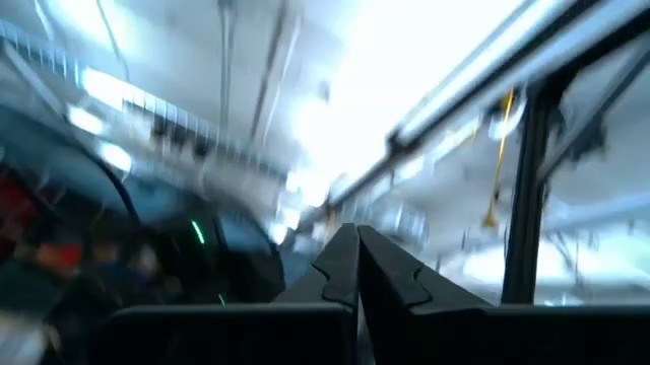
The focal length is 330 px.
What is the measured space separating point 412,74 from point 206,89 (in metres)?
2.036

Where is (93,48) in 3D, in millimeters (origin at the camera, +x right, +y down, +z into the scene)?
(-2282, -1350, 3181)

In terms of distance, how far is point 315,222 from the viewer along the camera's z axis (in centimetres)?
334.1

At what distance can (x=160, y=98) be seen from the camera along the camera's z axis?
348.7cm

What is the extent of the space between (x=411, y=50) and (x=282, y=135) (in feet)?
5.618

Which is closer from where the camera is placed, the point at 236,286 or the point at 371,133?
the point at 236,286

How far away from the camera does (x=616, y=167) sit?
200.8cm

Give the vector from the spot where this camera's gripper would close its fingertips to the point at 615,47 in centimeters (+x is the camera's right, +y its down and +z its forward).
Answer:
(42.5, -22.9, 38.2)

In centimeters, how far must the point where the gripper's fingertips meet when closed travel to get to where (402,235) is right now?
357.7

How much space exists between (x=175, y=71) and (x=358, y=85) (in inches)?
72.12

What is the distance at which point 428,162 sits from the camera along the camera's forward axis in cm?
292.5

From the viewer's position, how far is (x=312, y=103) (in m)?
2.852

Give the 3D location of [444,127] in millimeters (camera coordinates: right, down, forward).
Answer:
(484, -243, 1358)

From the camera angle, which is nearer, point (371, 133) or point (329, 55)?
point (329, 55)

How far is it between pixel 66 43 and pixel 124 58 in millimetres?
657

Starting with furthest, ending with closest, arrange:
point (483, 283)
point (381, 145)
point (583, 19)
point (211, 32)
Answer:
point (483, 283) → point (211, 32) → point (381, 145) → point (583, 19)

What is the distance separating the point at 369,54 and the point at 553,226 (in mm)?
2068

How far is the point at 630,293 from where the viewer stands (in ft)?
8.758

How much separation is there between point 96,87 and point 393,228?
11.896 feet

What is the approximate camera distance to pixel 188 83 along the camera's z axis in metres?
3.183

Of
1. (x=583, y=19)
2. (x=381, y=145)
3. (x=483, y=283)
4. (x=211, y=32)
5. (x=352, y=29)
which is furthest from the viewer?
(x=483, y=283)

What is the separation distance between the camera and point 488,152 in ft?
7.952

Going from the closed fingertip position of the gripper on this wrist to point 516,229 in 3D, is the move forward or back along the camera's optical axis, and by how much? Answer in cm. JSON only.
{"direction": "forward", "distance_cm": 36.6}

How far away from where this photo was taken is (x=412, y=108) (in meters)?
1.502

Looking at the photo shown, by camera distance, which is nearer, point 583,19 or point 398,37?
point 583,19

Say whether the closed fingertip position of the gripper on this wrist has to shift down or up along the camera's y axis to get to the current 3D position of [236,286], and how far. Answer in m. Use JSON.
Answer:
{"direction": "down", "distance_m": 0.090}

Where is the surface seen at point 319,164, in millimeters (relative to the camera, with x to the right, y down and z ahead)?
(-83, -224, 3502)
